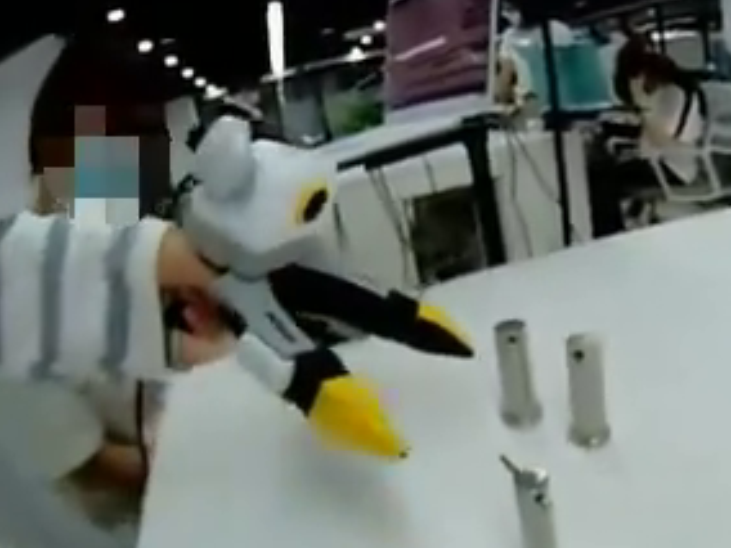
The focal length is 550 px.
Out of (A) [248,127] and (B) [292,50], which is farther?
(B) [292,50]

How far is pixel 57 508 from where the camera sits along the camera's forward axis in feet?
0.914

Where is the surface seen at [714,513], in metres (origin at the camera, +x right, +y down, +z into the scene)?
(0.161, 0.110, 0.199)

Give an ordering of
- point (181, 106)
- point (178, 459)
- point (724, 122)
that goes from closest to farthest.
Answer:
1. point (178, 459)
2. point (724, 122)
3. point (181, 106)

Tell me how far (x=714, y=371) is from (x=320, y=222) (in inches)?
10.93

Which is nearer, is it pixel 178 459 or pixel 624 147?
pixel 178 459

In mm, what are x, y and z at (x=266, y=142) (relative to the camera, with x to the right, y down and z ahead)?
(-58, -74, 301)

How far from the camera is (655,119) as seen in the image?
1997 mm

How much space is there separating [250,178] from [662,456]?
26.9 centimetres

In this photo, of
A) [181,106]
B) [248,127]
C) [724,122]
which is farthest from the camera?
[181,106]

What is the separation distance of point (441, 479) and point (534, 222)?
75.62 inches

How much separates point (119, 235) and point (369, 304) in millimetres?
169

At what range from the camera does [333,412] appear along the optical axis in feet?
0.767

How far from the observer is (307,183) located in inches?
11.59

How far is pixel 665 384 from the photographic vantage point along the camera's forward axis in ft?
1.031

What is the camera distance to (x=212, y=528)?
301 mm

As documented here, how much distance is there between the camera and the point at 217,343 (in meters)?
0.324

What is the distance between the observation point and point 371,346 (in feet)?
1.627

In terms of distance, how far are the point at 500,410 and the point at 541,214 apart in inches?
72.80

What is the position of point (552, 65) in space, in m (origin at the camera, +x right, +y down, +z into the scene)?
(0.603, -0.757, 1.750)

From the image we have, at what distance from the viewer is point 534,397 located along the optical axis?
31.8 cm

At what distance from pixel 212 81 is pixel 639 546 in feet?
18.759

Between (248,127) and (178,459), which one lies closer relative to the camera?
(248,127)
